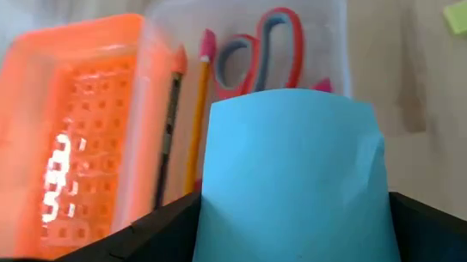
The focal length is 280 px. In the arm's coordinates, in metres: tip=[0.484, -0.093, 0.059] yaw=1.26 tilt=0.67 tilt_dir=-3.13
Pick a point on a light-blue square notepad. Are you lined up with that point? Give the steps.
Light-blue square notepad: pixel (291, 184)
Going straight down, the gripper lands at: (302, 205)
Offset right in the picture: about 0.002 m
Offset up in the picture: about 0.005 m
Picture right, in the arm's axes = (cos(yaw), sin(yaw)) = (cos(1.26), sin(1.26)) = (0.306, 0.952)
Picture up, in the arm's axes = (-sin(yaw), cos(yaw)) = (-0.952, 0.306)
Move = offset right * picture right + offset up * picture up = 0.002 * (0.306, 0.952) + 0.005 * (-0.952, 0.306) = (-0.004, 0.003) m
Target = tip + move = (0.484, -0.093) + (-0.004, 0.003) = (0.480, -0.090) m
Length of the move = sqrt((-0.004)^2 + 0.003^2) = 0.005 m
Lined up (within 0.02 m)? 0.005 < 0.02, so yes
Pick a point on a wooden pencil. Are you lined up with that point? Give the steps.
Wooden pencil: pixel (199, 112)
Going straight down, the gripper lands at: (302, 205)
Offset right in the picture: about -0.079 m
Offset up in the picture: about 0.072 m
Picture right, in the arm's axes = (cos(yaw), sin(yaw)) = (cos(1.26), sin(1.26)) = (0.306, 0.952)
Picture up, in the arm's axes = (-sin(yaw), cos(yaw)) = (-0.952, 0.306)
Move = offset right * picture right + offset up * picture up = -0.079 * (0.306, 0.952) + 0.072 * (-0.952, 0.306) = (-0.093, -0.053) m
Target = tip + move = (0.484, -0.093) + (-0.093, -0.053) = (0.391, -0.146) m
Length of the move = sqrt((-0.093)^2 + (-0.053)^2) = 0.107 m
Lined up (within 0.02 m)? 0.107 >= 0.02, so no
